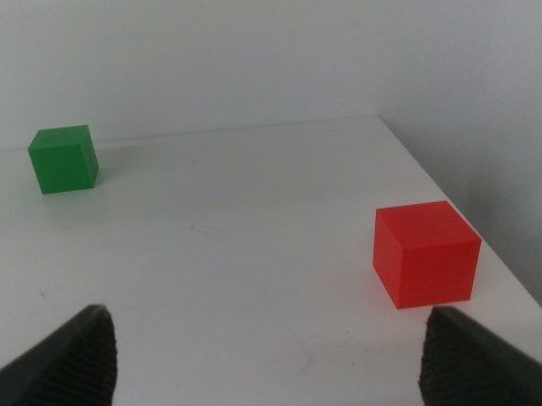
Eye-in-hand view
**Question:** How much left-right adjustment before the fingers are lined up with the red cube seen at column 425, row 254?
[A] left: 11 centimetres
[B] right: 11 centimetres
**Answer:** [B]

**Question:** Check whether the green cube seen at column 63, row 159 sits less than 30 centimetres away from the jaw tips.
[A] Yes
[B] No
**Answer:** [B]

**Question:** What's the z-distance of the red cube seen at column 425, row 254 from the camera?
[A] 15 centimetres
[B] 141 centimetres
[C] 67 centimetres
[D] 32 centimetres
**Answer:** [D]

